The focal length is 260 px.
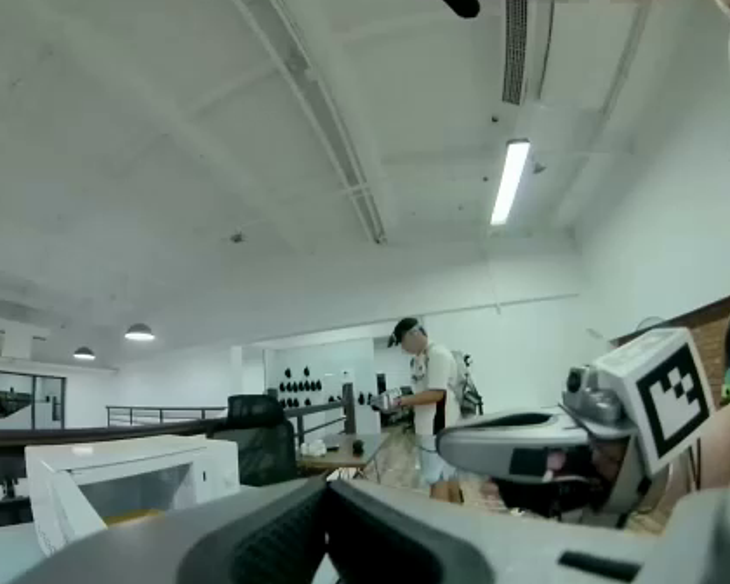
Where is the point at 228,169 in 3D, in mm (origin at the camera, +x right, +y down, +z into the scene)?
(-1415, -1385, 2564)

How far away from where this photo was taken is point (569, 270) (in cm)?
369.3

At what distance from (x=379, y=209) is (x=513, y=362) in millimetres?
2805

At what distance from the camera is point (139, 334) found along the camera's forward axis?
3.361m

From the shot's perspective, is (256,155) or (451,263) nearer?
(256,155)

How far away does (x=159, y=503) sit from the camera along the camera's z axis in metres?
0.416

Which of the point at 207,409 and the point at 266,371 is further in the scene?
the point at 266,371

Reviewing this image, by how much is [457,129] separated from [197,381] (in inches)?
218.88

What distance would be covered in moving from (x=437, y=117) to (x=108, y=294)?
600.4 centimetres

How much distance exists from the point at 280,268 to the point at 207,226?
137.7cm

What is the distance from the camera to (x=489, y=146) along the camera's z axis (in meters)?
2.746

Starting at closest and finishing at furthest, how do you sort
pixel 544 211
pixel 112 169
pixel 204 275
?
pixel 112 169 → pixel 544 211 → pixel 204 275

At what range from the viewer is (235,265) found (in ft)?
13.810

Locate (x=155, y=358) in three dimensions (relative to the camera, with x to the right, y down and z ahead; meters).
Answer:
(-4.319, 1.220, 4.265)

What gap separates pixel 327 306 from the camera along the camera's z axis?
4062 millimetres

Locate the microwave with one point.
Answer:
(124, 477)

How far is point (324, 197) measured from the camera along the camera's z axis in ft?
11.118

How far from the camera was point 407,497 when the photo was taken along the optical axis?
74 millimetres
